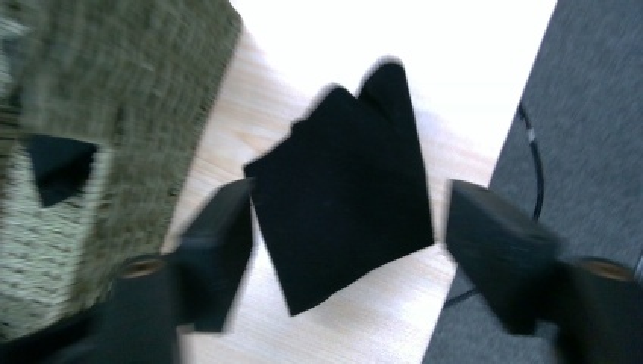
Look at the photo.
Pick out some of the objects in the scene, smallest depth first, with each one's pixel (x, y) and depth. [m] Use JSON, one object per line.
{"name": "green woven fabric", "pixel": [138, 81], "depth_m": 0.132}
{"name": "black cloth", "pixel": [343, 197], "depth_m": 0.189}

